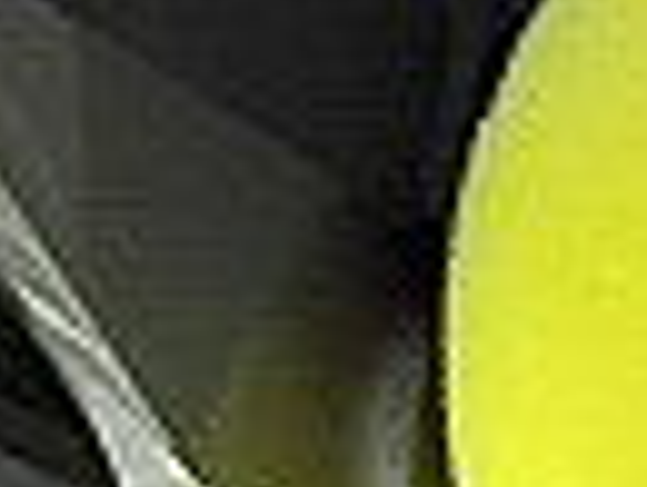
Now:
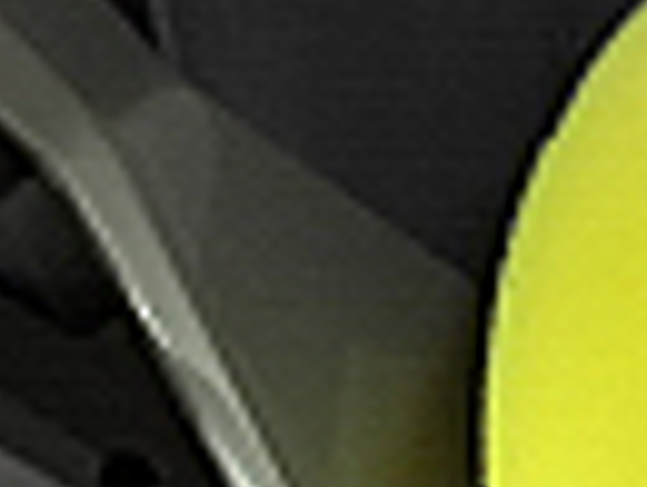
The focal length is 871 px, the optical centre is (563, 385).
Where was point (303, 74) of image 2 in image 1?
[167, 21]
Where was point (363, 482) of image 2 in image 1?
[225, 365]
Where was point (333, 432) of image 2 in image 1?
[185, 313]
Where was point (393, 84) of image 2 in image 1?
[261, 16]
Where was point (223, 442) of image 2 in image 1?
[56, 331]
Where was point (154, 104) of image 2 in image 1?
out of view
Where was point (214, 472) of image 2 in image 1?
[50, 368]
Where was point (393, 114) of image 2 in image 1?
[265, 48]
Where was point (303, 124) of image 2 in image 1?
[173, 74]
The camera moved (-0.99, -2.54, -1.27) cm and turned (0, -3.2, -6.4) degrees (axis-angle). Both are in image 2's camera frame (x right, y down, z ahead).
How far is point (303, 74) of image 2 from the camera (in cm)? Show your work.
In image 1: (167, 21)
Lens distortion: small
Without the rotation = (167, 21) rotated by (0, 3.2, 6.4) degrees = (266, -9)
Parallax in y = -9 - 74 = -83 px
Pixels from centre = -9 - 385 = -394 px
Depth = (focal length * move down - pixels from centre * move ahead) / parallax = (871 * (-2.54) - (-394) * (-1.27)) / (-83) = (-2212.34 - 500.38) / (-83) = -2712.72 / (-83) = 32.7 cm
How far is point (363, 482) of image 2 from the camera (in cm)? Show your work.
In image 1: (225, 365)
Lens distortion: small
Without the rotation = (225, 365) rotated by (0, 3.2, 6.4) degrees = (284, 331)
Parallax in y = 331 - 482 = -151 px
Pixels from centre = 331 - 385 = -54 px
Depth = (focal length * move down - pixels from centre * move ahead) / parallax = (871 * (-2.54) - (-54) * (-1.27)) / (-151) = (-2212.34 - 68.58) / (-151) = -2280.92 / (-151) = 15.1 cm
